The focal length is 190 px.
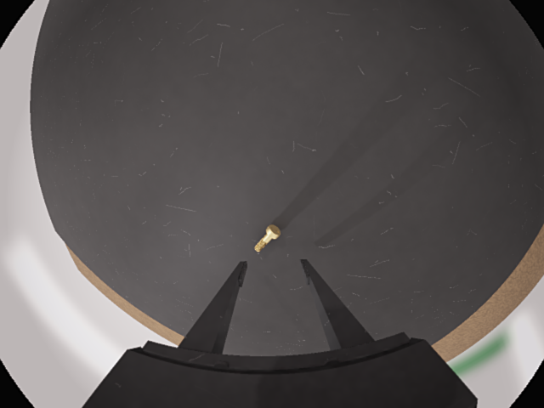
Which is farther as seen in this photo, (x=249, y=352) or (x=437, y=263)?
(x=249, y=352)

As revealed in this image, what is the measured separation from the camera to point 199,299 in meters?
0.244

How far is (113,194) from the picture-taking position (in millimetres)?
191

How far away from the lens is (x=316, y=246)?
6.27 inches

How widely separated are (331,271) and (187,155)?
16.3 cm

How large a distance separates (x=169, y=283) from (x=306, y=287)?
20.0cm

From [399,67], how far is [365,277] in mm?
179

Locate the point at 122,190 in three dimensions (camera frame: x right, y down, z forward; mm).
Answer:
(-177, -16, 184)

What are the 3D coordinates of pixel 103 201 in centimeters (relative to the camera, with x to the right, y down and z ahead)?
(-24.2, -0.3, 20.5)

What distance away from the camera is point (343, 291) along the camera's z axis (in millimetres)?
178

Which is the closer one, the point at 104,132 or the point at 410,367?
the point at 410,367

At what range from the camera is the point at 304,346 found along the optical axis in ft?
0.833

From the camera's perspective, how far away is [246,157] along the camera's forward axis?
0.450 feet

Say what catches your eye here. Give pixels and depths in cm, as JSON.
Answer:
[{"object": "bolt", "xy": [271, 233], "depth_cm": 14.8}]

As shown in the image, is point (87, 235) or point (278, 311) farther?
point (87, 235)

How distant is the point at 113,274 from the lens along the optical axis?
314mm

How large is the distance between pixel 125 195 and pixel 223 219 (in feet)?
0.447

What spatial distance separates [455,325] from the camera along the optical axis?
0.181m
